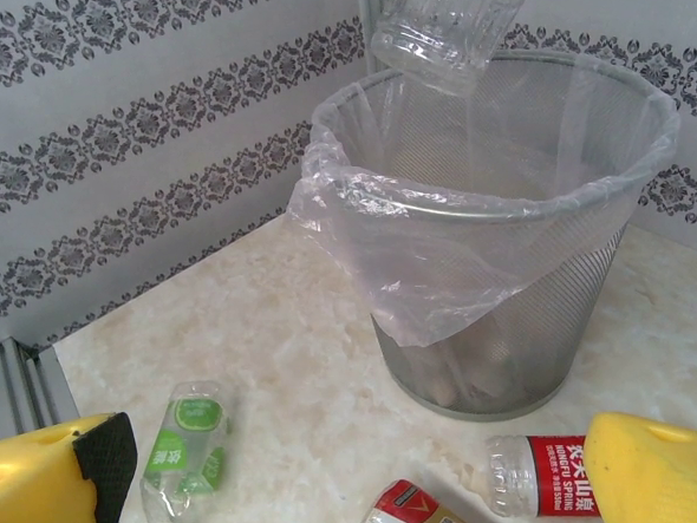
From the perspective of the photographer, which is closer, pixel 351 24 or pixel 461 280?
pixel 461 280

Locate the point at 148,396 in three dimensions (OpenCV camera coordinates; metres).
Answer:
(-0.238, 0.160, 0.553)

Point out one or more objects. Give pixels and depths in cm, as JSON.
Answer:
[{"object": "red-labelled bottle", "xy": [546, 469], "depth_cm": 36.1}]

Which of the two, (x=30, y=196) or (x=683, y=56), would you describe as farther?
(x=30, y=196)

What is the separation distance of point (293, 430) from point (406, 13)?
40.5 cm

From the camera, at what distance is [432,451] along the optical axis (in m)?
0.45

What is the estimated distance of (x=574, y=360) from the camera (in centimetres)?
49.4

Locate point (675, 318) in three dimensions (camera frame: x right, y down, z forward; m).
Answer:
(0.369, 0.064, 0.512)

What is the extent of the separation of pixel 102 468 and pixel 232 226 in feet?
2.50

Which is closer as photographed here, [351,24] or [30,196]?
[30,196]

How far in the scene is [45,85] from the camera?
562 mm

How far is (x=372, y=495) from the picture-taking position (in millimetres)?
427

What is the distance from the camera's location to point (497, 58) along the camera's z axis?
0.44 meters

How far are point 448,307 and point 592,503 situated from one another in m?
0.20

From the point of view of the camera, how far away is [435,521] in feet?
1.12

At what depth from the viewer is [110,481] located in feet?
0.28

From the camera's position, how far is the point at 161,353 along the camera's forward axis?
1.967 ft

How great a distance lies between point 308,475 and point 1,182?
51.4cm
